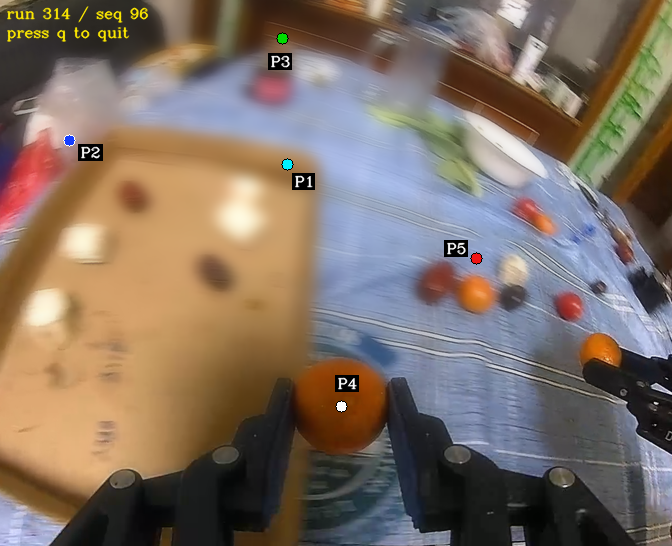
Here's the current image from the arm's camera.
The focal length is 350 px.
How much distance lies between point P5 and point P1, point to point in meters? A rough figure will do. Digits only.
0.20
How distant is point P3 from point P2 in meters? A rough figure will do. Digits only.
0.80
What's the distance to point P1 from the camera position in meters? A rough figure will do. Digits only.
0.30
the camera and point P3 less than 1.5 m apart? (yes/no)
yes
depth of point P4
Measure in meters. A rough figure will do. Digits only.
0.10
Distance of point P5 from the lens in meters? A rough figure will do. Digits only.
0.33
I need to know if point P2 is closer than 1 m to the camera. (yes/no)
yes
